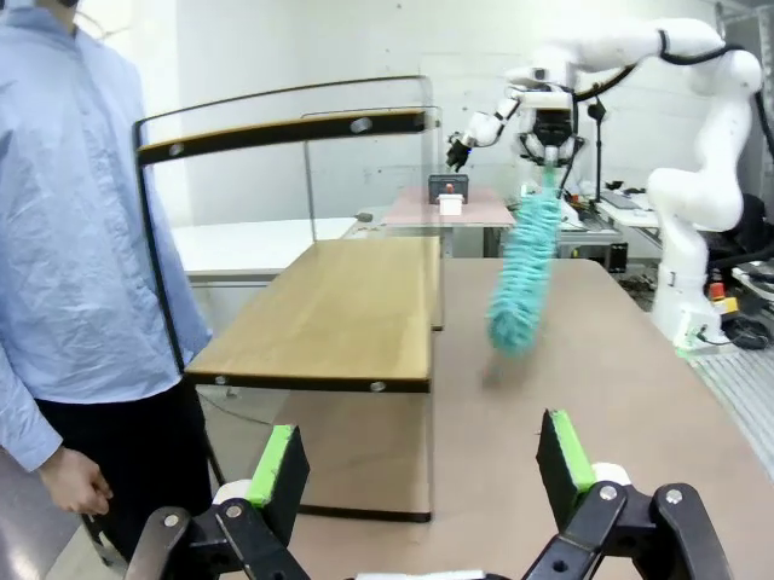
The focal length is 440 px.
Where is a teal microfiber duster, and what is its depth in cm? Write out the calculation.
Pixel: (530, 248)
Edge pixels: (504, 254), (549, 265)
Size in the image = √((549 − 504)² + (265 − 254)²) = 46 px
Actual size ≈ 6.6 cm
Distance from the camera = focal length × actual size ÷ size in the image = 440 × 6.6 ÷ 46 = 63.1 cm
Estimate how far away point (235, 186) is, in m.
2.26
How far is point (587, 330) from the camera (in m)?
0.69
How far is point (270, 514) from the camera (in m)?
0.10
